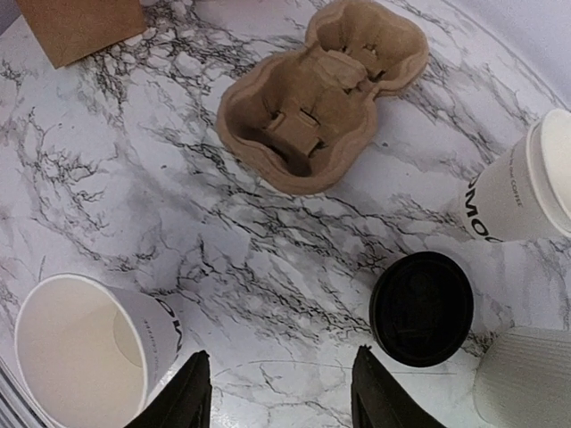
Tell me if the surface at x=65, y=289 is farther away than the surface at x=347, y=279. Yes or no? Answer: no
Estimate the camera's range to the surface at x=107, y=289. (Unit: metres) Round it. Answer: 0.13 metres
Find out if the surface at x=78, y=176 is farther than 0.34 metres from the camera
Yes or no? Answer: no
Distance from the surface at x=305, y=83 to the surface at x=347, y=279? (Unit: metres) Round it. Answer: 0.16 metres
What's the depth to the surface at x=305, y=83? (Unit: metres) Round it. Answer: 0.24 metres
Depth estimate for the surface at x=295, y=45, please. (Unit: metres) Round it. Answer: 0.29 metres
